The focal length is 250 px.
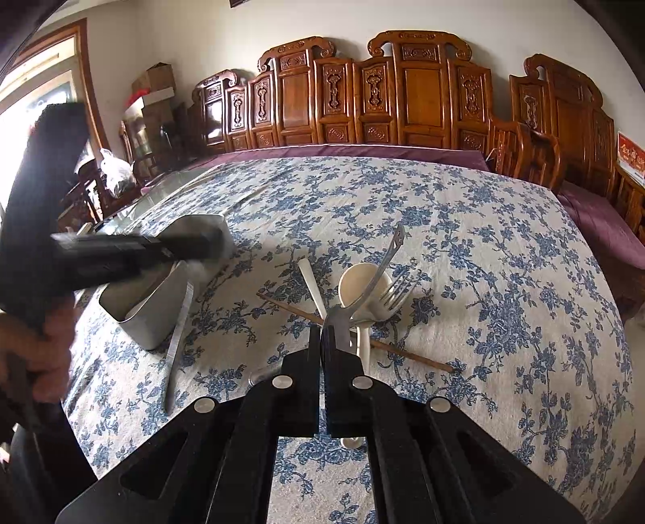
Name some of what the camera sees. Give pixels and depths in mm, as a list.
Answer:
- fork (397, 292): 245 mm
- cream spoon (355, 282): 239 mm
- blue-flowered cloth (504, 282): 235 mm
- grey tray (153, 327): 228 mm
- wooden chopstick (415, 357): 196 mm

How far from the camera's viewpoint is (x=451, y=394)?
16.3 cm

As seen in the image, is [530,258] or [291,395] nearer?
[291,395]

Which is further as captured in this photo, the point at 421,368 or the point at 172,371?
the point at 172,371

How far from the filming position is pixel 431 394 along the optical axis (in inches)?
6.61

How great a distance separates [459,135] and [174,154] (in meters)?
1.880

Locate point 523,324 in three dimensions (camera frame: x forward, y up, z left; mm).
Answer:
(191, -54, -210)

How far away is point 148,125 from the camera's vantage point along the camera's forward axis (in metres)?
1.344

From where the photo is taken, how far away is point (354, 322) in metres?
0.219

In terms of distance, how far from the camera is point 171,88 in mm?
1353

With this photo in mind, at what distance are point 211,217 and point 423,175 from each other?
430 mm

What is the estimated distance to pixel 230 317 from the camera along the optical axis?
0.261 metres

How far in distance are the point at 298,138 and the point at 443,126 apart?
80.4cm

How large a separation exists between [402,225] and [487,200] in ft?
0.688

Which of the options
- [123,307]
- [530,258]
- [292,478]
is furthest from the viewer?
[123,307]

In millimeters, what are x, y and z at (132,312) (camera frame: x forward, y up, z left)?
(273, -57, 265)

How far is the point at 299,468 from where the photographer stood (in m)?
0.139

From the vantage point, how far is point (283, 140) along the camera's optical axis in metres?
1.343
